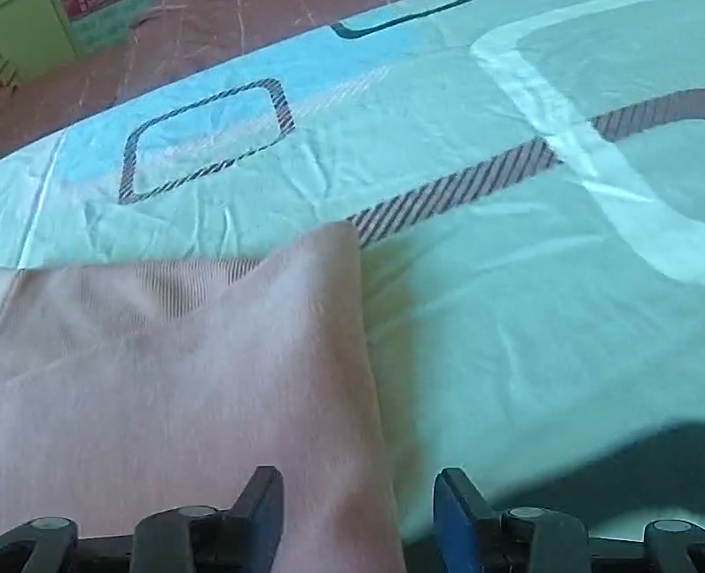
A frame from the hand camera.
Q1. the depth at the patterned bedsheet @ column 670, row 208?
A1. 0.228 m

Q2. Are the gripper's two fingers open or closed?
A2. Open, spread apart

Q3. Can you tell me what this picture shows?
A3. A black two-fingered gripper is held above a soft piece of fabric, possibly clothing, lying on a large patterned sheet.

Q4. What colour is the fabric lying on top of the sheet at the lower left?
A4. It is a pale, dusty pink.

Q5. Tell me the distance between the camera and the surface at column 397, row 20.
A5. 0.431 m

